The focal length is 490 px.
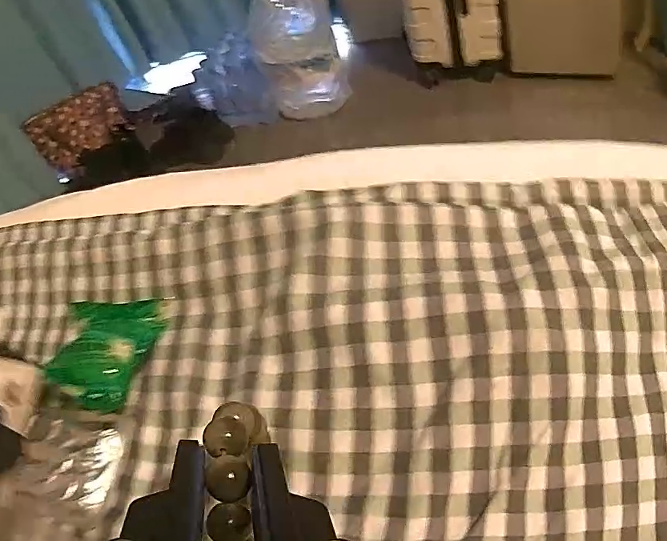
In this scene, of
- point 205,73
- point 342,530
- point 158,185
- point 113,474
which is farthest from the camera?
point 205,73

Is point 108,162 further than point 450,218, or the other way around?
point 108,162

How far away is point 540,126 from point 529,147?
1.115 m

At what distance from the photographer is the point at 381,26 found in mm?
1655

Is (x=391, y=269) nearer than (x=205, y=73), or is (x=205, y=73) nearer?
(x=391, y=269)

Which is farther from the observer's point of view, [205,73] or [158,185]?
[205,73]

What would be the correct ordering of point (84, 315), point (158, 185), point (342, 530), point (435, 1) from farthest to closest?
point (435, 1)
point (158, 185)
point (84, 315)
point (342, 530)

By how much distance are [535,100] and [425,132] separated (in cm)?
37.6

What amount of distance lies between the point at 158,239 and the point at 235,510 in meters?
0.227

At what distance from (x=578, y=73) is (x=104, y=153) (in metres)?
1.476

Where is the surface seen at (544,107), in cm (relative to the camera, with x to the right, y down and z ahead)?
(63.4, -47.9, 129.8)

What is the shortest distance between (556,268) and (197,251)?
0.200 meters

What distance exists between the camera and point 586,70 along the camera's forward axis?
131.7cm

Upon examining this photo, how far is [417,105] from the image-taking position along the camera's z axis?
1.393m

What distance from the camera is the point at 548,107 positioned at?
129.5cm

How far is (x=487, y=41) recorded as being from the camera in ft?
4.278

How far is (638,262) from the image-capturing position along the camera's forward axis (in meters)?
0.218

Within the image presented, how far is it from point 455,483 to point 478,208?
14.3 centimetres

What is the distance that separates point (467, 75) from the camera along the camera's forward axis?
4.663ft

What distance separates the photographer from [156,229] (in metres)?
0.303

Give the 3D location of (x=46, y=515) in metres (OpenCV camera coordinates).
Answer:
(-0.155, 0.135, 0.213)

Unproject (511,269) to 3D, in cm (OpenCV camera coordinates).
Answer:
(8.8, -0.2, 23.2)

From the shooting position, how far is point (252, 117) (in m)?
1.461
